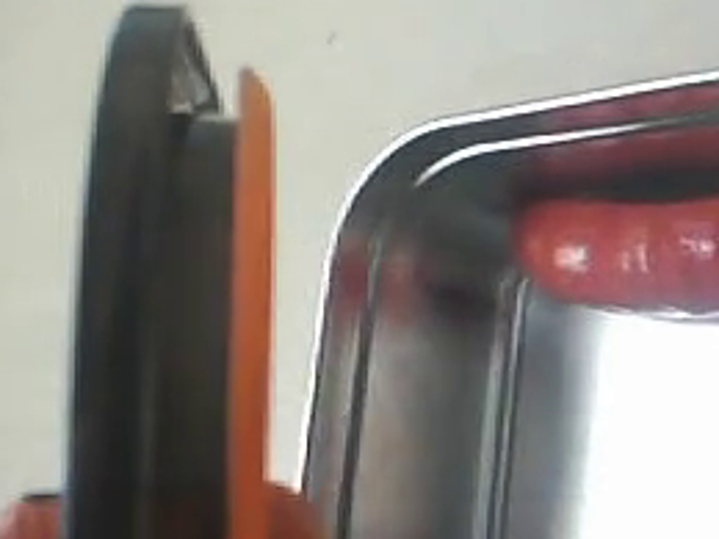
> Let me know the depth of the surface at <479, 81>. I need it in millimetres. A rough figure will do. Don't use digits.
Four hundred twenty-five millimetres.
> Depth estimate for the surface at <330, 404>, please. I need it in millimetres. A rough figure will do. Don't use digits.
Three hundred fifty-five millimetres.
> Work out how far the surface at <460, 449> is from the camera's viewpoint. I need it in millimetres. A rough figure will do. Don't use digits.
Three hundred eighty-two millimetres.
